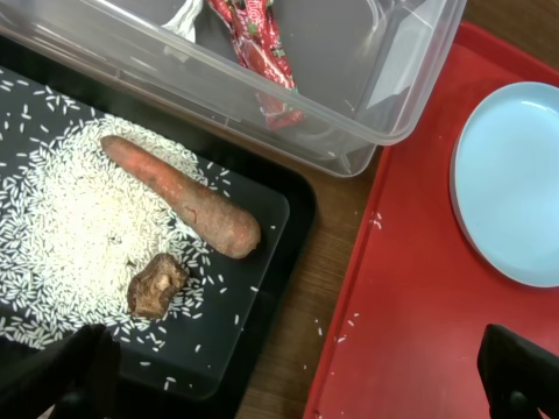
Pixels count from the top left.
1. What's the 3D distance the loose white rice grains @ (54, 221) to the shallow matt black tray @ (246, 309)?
5.8 inches
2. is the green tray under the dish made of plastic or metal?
the tray's red, not green; material's unclear
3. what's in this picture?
a wooden surface seen from above, with a black tray of rice and a carrot, a clear plastic box, and a red tray holding a pale blue dish.
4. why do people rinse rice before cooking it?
it washes off surface starch so the rice turns out less sticky.
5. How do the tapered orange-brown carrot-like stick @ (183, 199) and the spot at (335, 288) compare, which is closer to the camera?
the tapered orange-brown carrot-like stick @ (183, 199)
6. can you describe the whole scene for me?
a black tray on the left has scattered white grains, a carrot and a rough brown lump on it. a clear plastic box with a red wrapper inside sits at the top, and a red tray with a light blue dish is on the right. dark gripper fingers poke in at the bottom corners.
